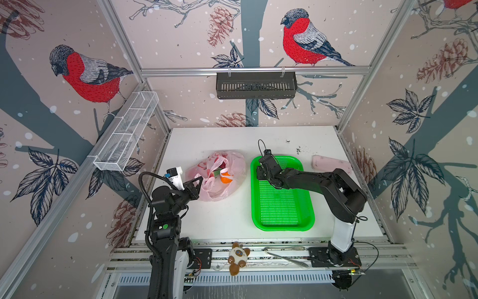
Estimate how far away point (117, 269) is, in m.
0.73
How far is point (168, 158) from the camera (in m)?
1.10
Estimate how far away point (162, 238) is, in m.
0.54
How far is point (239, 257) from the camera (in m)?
0.72
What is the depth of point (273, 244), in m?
0.81
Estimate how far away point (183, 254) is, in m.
0.62
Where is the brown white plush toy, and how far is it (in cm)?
(238, 255), 72.5 cm
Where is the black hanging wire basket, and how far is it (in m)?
(229, 85), 0.974 m
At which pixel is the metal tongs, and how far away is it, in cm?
(299, 248), 77.1 cm
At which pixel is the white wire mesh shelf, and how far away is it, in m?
(137, 114), 0.889 m
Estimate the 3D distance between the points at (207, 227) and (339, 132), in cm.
107.1
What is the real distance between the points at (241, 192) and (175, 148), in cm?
53.2
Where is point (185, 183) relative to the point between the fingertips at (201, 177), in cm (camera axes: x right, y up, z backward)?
-4.5, -0.9, 7.3
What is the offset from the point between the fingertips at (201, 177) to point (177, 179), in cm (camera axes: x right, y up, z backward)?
-6.7, 1.0, 9.2
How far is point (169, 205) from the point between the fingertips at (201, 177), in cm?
19.4
